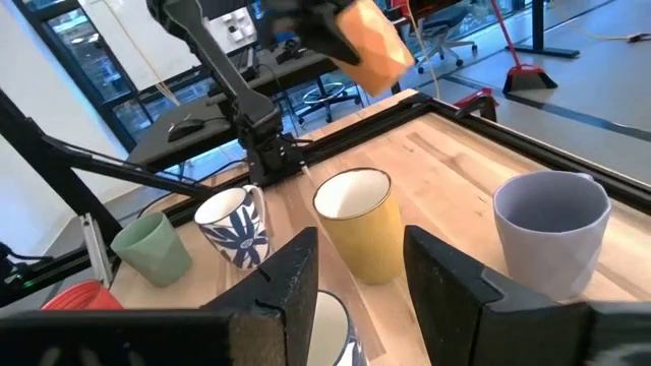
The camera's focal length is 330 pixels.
Question: In a re-render with exponential distance fog, which would show weaker contrast, the yellow-sided mug at (353, 219) or the handle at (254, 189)?
Answer: the handle

Question: If the handle and the orange mug at (86, 296) swapped places, which one would move leftward in the picture, the orange mug at (86, 296) or the handle?
Answer: the handle

Question: Does nudging the handle toward the left edge of the picture mean closing in on the yellow-sided mug at (353, 219) sideways?
Answer: no

Question: If a loop walks image rows from top to bottom, which of the handle or the orange mug at (86, 296) does it hit first?
Answer: the handle

Question: Would the handle need a longer hook than the yellow-sided mug at (353, 219) to pull it in to the camera?
Answer: yes

Question: A person stands across from the camera looking straight at it. To that person, is the yellow-sided mug at (353, 219) on the left or right side of the orange mug at (86, 296)?
Answer: left

